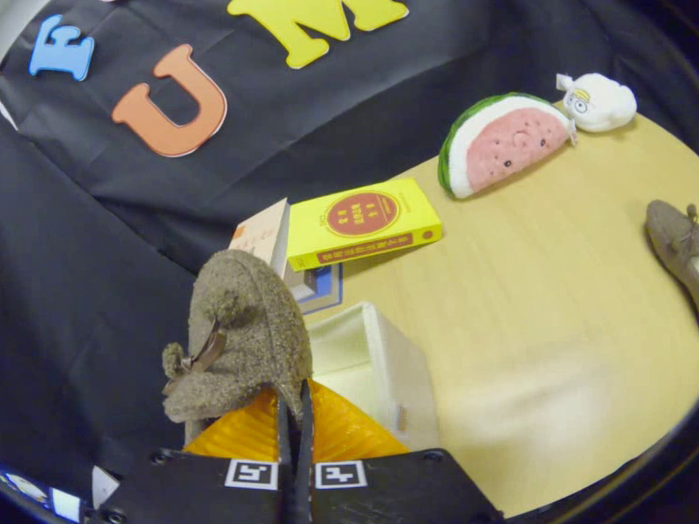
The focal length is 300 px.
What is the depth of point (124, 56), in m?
0.541
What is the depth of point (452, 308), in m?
0.369
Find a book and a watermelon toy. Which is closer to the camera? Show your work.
Book: pixel (365, 221), depth: about 51.2 cm
Watermelon toy: pixel (503, 142), depth: about 39.9 cm
Depths: 39.9 < 51.2
Closer: watermelon toy
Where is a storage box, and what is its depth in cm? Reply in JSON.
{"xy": [387, 365], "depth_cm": 22.2}
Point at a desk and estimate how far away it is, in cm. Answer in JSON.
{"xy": [540, 328], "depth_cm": 26.1}
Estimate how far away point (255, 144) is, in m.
0.754
